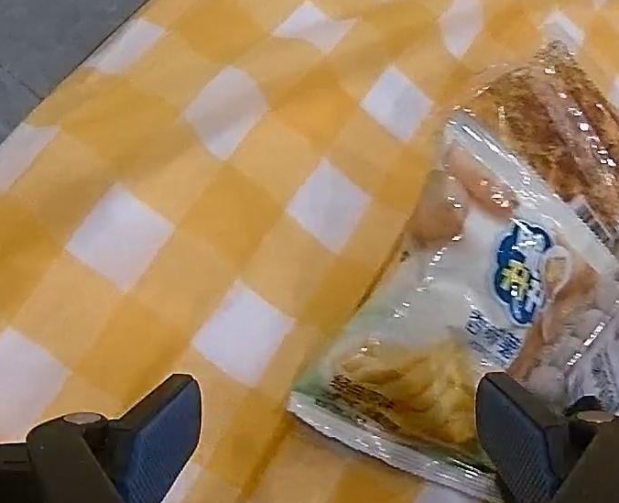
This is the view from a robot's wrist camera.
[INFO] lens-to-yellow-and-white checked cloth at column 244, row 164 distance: 245 millimeters.
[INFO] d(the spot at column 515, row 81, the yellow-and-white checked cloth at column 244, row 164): 121 millimeters.
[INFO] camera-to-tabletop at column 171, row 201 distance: 230 millimeters.
